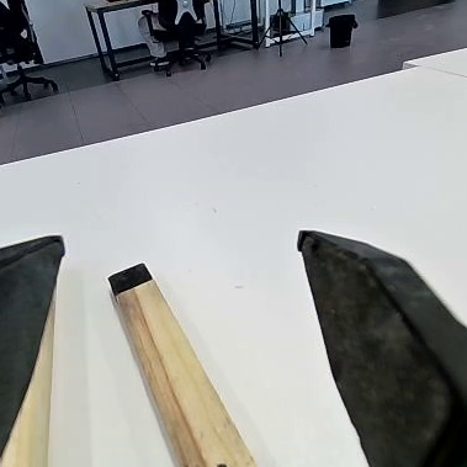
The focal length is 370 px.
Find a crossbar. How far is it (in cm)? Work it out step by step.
Location: (168, 370)
Opposite edges: (149, 390), (200, 362)
Span in the image = √((200 − 149)² + (390 − 362)²) = 58 px
Actual span ≈ 2.5 cm
Depth = focal length × actual span / span in the image = 370 × 2.5 / 58 = 15.9 cm
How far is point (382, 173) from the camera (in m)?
0.298
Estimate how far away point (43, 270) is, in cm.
8.9
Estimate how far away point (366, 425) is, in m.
0.069
